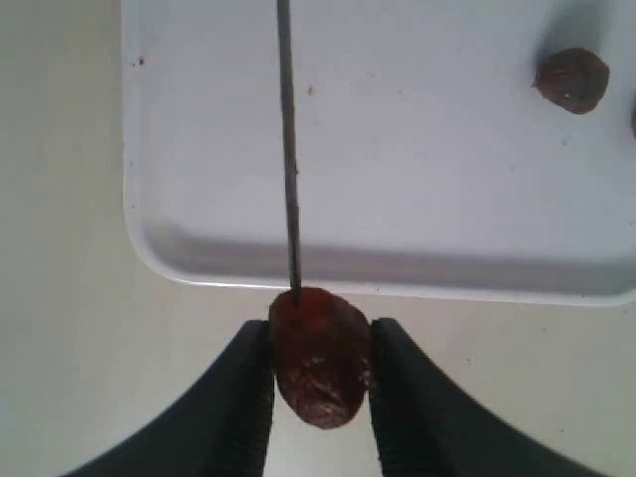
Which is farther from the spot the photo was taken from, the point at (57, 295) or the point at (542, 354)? the point at (542, 354)
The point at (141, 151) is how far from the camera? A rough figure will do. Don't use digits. two hundred ten millimetres
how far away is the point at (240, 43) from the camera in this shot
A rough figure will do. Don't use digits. two hundred two millimetres
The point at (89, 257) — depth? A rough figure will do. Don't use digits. two hundred twenty-six millimetres
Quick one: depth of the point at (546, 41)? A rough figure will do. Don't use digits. two hundred thirteen millimetres
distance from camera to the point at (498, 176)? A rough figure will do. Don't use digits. two hundred thirty-one millimetres
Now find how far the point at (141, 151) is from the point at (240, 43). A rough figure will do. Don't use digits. sixty-two millimetres
